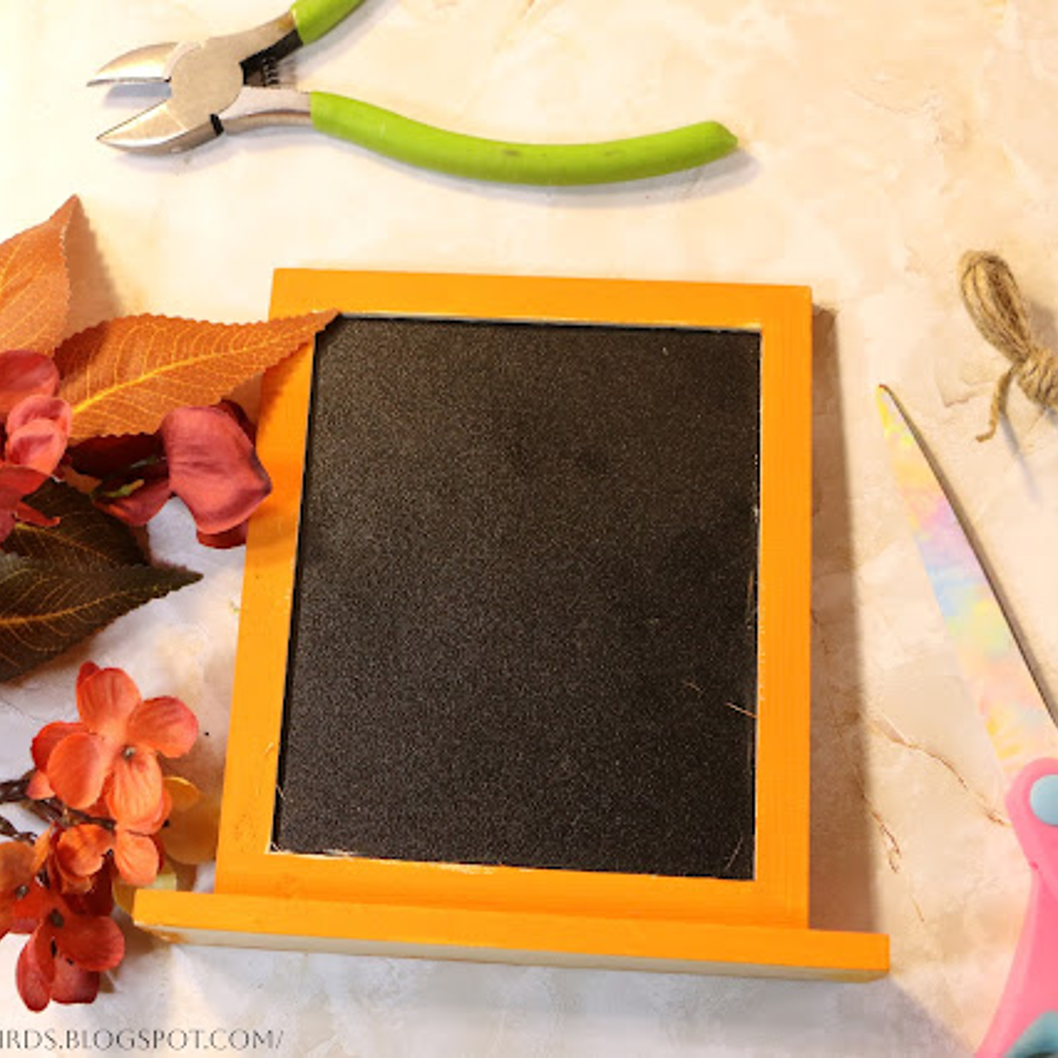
the green plastic grip at pixel [520, 157] vs the chalkboard wooden ledge at pixel [515, 935] (larger) ... The chalkboard wooden ledge.
the dark slate board at pixel [527, 597] span across ... 112 millimetres.
3D distance between the dark slate board at pixel [527, 597] and the rainbow patterned blade at pixel [969, 607] ... 108 millimetres.
